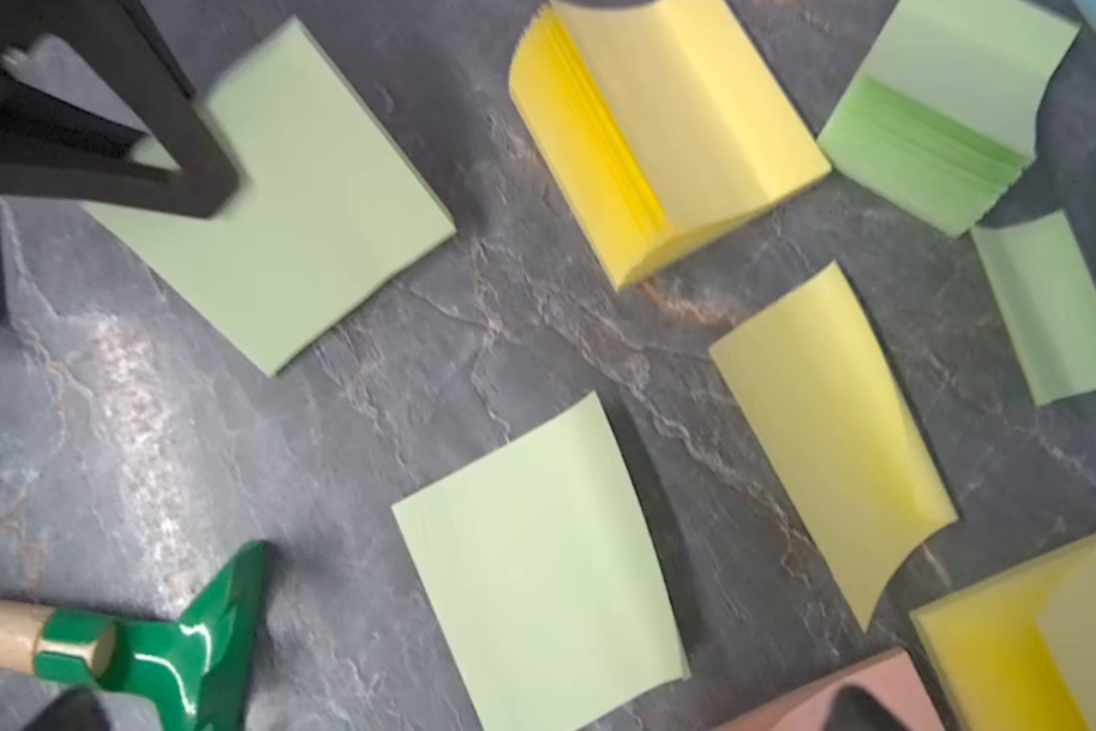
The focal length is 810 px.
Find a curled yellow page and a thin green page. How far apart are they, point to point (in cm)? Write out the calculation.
Curled yellow page: at (804, 369), depth ≈ 24.5 cm
Thin green page: at (333, 214), depth ≈ 23.0 cm
Gap across the image ≈ 14.7 cm
Depth gap = 24.5 - 23.0 = 1.5 cm
Distance = √(gap across the image² + depth gap²) = √(14.7² + 1.5²) = 14.8 cm
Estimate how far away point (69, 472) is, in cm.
26.1
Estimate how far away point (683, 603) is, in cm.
23.7
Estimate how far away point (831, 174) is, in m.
0.266
